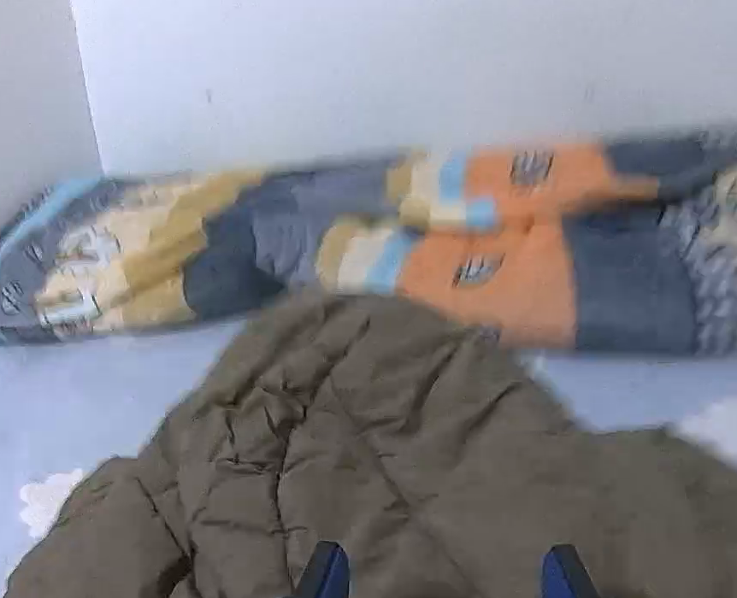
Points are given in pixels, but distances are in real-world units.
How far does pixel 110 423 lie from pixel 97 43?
1.056 meters

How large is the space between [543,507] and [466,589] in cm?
4.7

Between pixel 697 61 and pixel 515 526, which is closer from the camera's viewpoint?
pixel 515 526

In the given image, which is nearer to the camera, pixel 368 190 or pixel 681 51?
pixel 368 190

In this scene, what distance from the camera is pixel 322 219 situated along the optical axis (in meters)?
0.579

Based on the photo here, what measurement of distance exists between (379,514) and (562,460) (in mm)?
83

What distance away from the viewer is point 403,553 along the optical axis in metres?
0.187

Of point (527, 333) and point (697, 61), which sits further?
point (697, 61)

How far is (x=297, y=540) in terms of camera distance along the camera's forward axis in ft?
0.636

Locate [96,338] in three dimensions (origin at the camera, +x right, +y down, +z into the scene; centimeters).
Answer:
(-39.2, 3.6, 68.4)

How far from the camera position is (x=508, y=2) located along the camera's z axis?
0.801m

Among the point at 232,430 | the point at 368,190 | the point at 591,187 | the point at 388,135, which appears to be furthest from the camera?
the point at 388,135

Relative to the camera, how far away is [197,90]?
1.060 meters

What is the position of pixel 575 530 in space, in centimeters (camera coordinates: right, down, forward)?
(8.2, 9.0, 18.1)

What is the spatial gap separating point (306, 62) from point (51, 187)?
617 millimetres

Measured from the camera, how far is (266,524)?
20.2 cm

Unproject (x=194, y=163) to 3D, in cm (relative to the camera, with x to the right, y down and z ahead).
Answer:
(-40.1, -32.4, 114.3)

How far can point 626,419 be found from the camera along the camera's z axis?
37.9 cm

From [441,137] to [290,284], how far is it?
0.486 m

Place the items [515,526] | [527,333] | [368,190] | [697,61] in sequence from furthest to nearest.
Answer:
[697,61]
[368,190]
[527,333]
[515,526]

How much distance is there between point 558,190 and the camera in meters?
0.558

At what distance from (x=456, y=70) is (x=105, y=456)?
32.19 inches

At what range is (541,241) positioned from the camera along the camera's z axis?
0.505m
